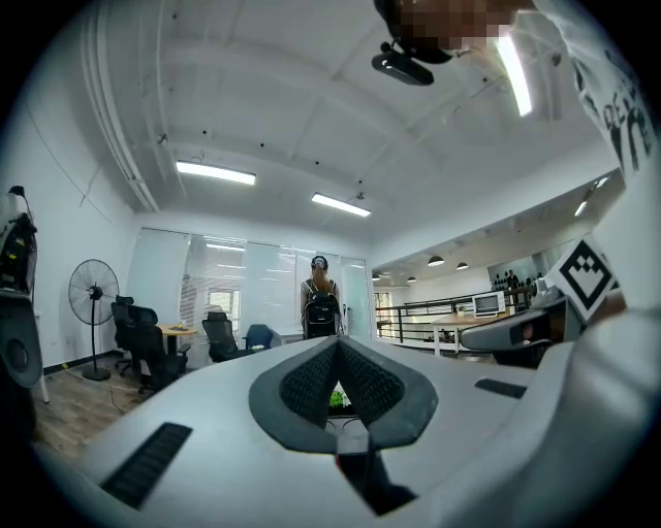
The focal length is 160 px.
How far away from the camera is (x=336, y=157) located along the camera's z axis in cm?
264.9

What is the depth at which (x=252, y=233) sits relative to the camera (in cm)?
293.1

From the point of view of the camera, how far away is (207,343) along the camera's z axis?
2000 millimetres

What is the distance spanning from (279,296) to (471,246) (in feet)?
21.241

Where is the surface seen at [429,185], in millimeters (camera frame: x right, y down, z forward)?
(2163, -1757, 3035)

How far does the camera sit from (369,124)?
6.625ft

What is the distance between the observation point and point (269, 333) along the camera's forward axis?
96.61 inches

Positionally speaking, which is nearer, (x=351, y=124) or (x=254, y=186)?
(x=351, y=124)

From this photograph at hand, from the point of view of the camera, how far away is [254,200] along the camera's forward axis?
121.61 inches

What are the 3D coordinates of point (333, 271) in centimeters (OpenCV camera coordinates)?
(-3.5, 24.3, 368.1)

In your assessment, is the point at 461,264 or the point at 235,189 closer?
the point at 235,189

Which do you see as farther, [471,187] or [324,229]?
[324,229]

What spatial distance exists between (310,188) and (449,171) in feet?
10.077

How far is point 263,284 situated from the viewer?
9.228ft

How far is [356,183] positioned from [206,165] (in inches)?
113.18

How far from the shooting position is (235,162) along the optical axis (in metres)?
2.325

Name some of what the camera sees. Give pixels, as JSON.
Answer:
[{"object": "fan", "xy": [94, 294]}, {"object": "backpack", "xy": [321, 306]}]

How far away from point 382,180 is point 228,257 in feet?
11.789
